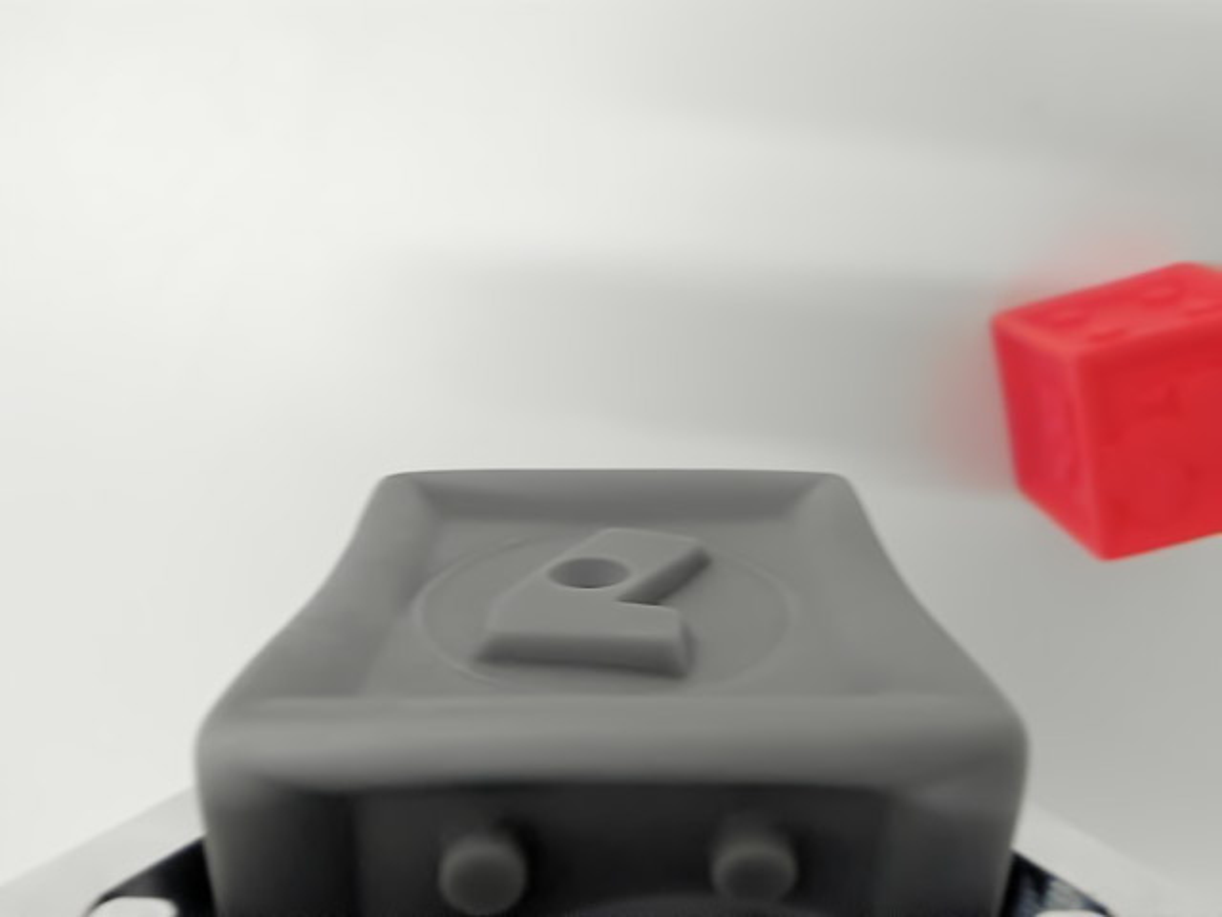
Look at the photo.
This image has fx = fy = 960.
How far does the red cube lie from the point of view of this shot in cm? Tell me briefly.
Roughly 22.2cm.

